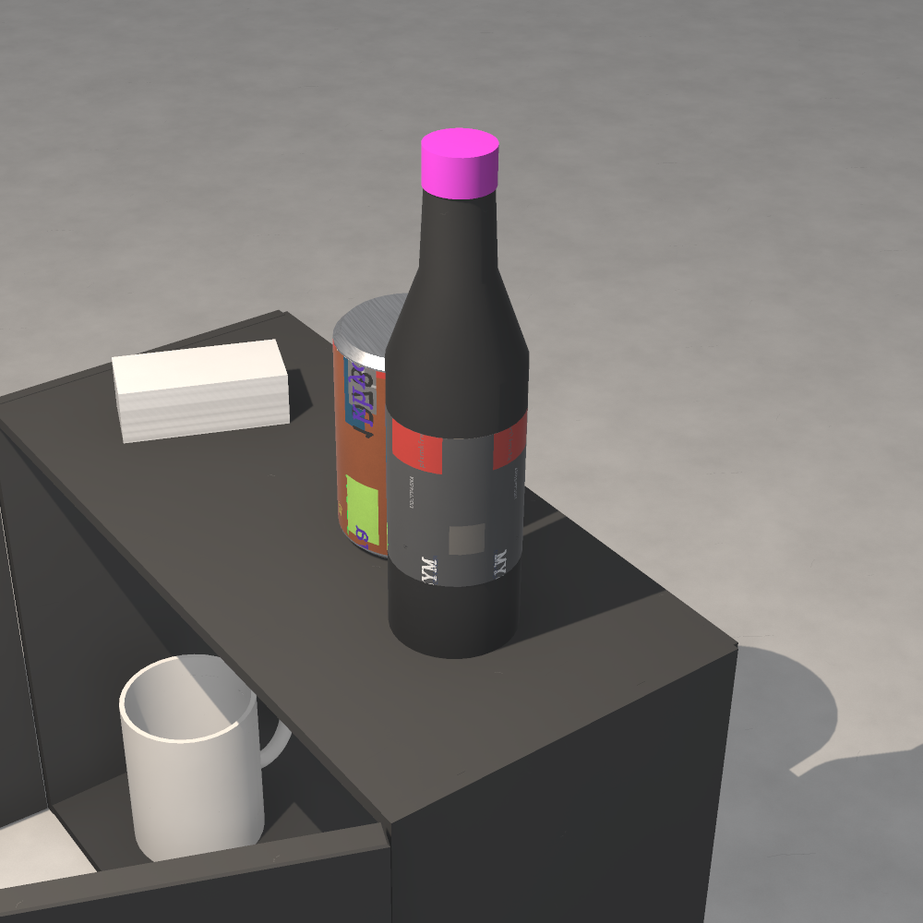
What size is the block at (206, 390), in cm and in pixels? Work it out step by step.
True size ≈ 8.9 cm
Endpoints: (117, 400), (287, 381)
Size in the image = √((287 − 117)² + (400 − 381)²) = 171 px
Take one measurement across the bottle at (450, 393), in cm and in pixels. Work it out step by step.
True size ≈ 5.8 cm
Endpoints: (386, 393), (527, 393)
Size in the image = 527 − 386 = 141 px
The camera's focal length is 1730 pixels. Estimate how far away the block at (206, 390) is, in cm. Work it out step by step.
Distance = focal length × true size ÷ size in the image = 1730 × 8.9 ÷ 171 = 90.0 cm
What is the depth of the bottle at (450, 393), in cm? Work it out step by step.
Distance = focal length × true size ÷ size in the image = 1730 × 5.8 ÷ 141 = 71.2 cm
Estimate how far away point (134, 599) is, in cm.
106.7
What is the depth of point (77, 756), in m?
1.10
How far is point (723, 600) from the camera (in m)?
1.30
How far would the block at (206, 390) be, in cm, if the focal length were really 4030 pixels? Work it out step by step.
Distance = focal length × true size ÷ size in the image = 4030 × 8.9 ÷ 171 = 209.7 cm
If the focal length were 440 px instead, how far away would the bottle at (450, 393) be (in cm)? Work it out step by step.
Distance = focal length × true size ÷ size in the image = 440 × 5.8 ÷ 141 = 18.1 cm
